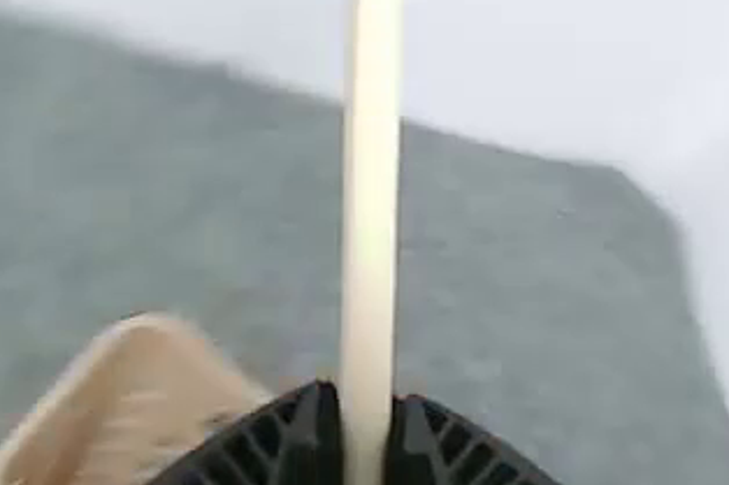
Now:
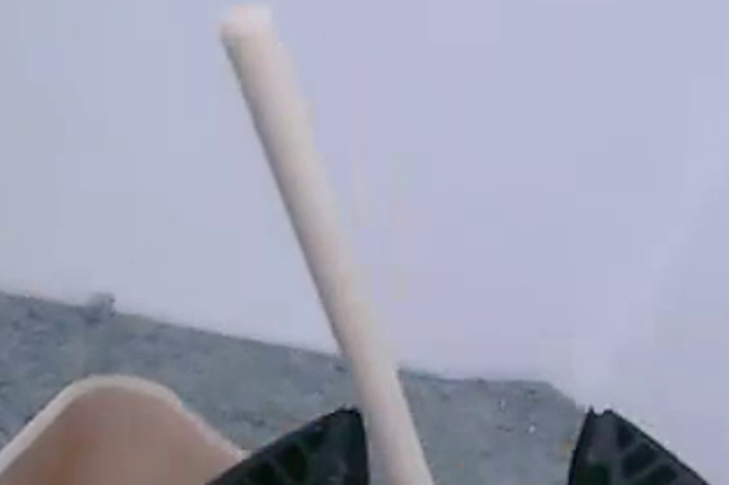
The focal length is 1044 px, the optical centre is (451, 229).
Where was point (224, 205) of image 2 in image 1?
out of view
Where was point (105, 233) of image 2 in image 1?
[229, 5]
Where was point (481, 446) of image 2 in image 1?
[536, 227]
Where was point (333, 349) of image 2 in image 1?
[420, 123]
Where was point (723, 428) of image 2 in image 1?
out of view
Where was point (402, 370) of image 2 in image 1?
[481, 147]
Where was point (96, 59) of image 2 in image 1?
out of view
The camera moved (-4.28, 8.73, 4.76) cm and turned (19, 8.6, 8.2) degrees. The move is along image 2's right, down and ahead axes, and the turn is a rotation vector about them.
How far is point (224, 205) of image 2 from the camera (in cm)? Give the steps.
Match in image 1: out of view, so can't triangulate
Depth ≈ 51.4 cm
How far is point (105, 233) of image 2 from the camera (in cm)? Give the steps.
Match in image 1: (229, 5)
Lens distortion: small
Corrected for the turn = (229, 5) rotated by (-19, -8.6, -8.2) degrees = (55, 399)
Parallax in y = 399 - 233 = 166 px
Pixels from centre = 399 - 229 = 170 px
Depth = (focal length · move down - pixels from centre · move ahead) / parallax = (1044 · 8.73 - 170 · 4.76) / 166 = (9114.12 - 809.2) / 166 = 8304.92 / 166 = 50.0 cm
